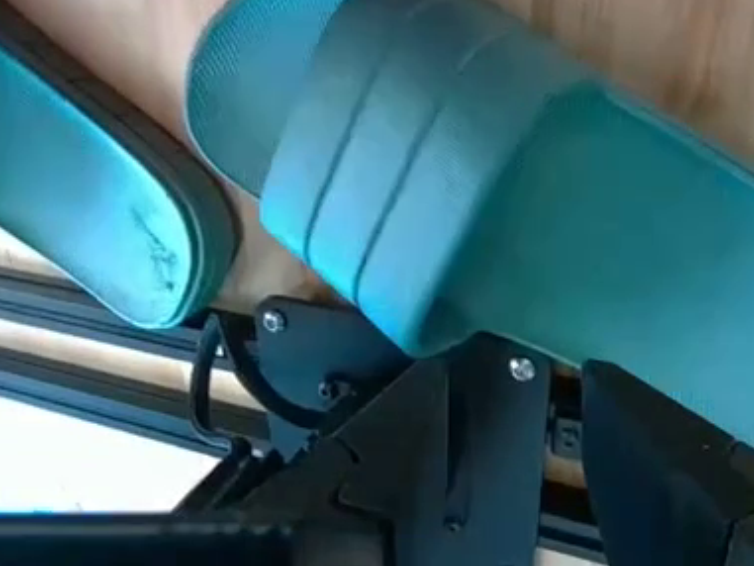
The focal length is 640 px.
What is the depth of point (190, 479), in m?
0.364
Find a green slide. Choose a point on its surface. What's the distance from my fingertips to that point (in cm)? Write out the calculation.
Where the fingertips would meet: pixel (525, 391), depth ≈ 11.0 cm
Green slide: pixel (458, 185), depth ≈ 17.7 cm
Forward = object depth - fingertip depth = 17.7 - 11.0 = 6.7 cm
Right of the fingertips ≈ -1.2 cm
Down from the fingertips ≈ -4.5 cm
Straight-line distance = sqrt(forward^2 + right^2 + down^2) = sqrt(6.7^2 + (-1.2)^2 + (-4.5)^2) = 8.2 cm
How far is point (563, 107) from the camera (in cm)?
19.1
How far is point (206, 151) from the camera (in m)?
0.243
